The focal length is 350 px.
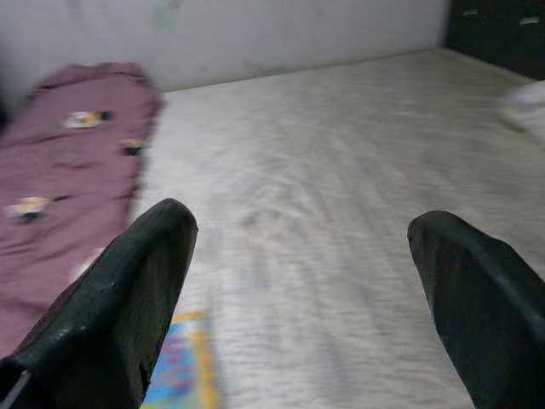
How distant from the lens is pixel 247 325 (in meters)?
0.49

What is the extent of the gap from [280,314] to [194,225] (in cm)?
42.7

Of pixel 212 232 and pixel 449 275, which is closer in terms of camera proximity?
pixel 449 275

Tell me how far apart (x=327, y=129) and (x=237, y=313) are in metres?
0.62

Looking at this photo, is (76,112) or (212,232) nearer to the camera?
(212,232)

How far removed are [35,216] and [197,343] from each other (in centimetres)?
50.5

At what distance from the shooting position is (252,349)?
466 mm

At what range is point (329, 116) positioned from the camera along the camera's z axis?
3.410 ft

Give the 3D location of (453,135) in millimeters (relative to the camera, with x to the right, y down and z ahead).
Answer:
(457, -167, 875)

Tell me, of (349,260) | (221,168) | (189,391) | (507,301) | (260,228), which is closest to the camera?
(507,301)

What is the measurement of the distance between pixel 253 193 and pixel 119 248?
686mm

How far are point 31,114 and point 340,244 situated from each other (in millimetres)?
1105

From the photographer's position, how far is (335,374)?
16.78 inches

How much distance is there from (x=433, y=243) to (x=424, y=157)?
0.79 m

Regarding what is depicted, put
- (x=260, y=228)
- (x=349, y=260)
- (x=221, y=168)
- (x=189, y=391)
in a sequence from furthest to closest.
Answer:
1. (x=221, y=168)
2. (x=260, y=228)
3. (x=349, y=260)
4. (x=189, y=391)

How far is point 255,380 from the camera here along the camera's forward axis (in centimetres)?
43.2

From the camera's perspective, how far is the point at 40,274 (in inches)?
23.49

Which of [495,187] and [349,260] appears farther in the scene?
[495,187]

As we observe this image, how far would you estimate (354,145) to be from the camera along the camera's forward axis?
2.897 feet

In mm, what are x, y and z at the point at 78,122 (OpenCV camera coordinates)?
(-624, -258, 1124)

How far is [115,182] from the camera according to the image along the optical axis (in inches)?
32.19

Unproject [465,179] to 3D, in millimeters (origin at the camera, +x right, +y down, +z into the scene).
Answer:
(402, -47, 722)

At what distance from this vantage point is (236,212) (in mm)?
711
